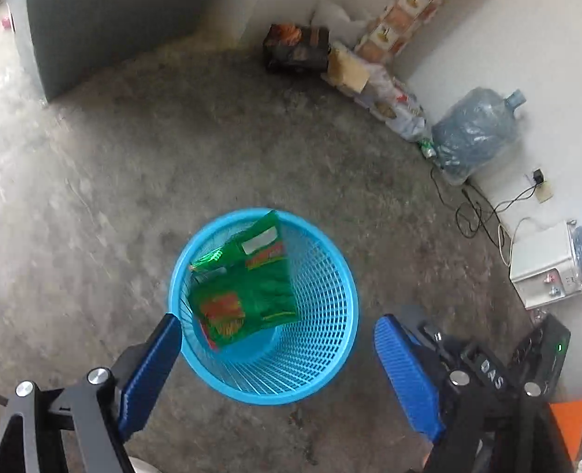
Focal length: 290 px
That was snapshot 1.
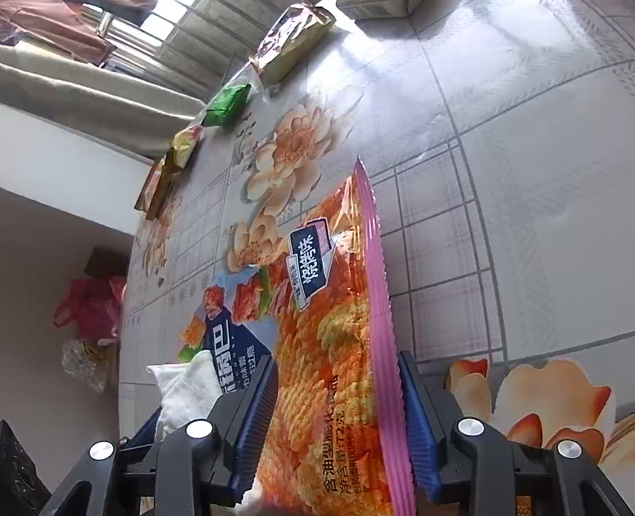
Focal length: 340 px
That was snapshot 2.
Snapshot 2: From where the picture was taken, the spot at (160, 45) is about 159cm away.
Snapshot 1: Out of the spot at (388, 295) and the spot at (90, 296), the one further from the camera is the spot at (388, 295).
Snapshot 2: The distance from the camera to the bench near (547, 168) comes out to 10cm.
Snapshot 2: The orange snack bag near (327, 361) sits 11cm from the camera.
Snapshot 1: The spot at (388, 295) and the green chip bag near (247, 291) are 40cm apart.
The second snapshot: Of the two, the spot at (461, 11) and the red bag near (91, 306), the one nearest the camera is the spot at (461, 11).
